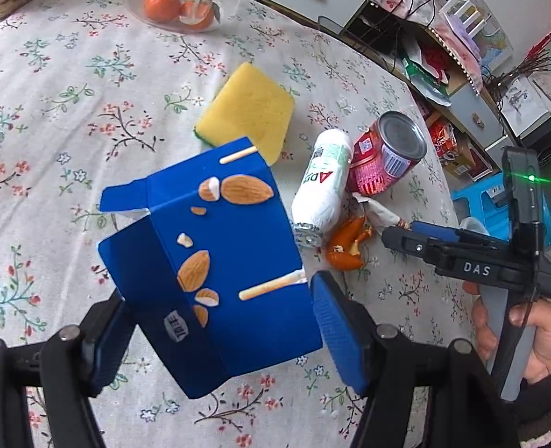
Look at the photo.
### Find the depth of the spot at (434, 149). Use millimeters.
440 millimeters

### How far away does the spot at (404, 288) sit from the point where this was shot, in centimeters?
27 centimeters

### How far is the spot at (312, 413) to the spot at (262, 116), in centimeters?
22 centimeters

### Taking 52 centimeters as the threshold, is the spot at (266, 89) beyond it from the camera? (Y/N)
N

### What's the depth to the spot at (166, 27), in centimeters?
23 centimeters

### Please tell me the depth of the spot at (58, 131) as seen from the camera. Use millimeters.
149 millimeters

